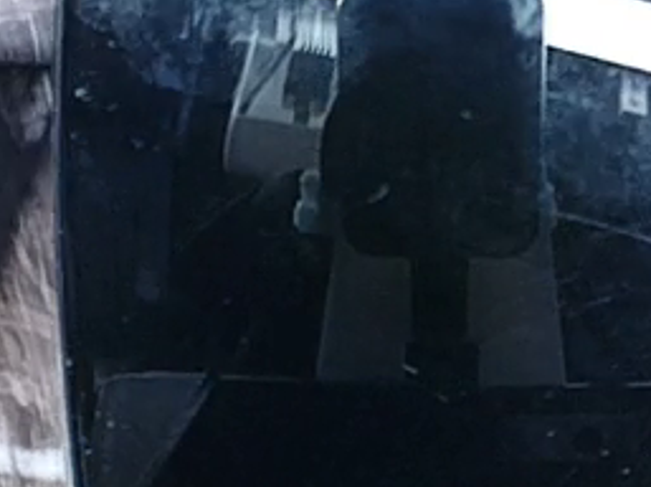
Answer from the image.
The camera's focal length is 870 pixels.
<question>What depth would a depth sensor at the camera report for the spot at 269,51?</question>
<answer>2.8 inches.</answer>
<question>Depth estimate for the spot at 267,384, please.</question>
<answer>2.9 inches.</answer>
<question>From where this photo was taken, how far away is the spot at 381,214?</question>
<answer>2.8 inches.</answer>
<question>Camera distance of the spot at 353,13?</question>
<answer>2.7 inches.</answer>
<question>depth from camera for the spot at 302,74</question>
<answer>2.8 inches.</answer>
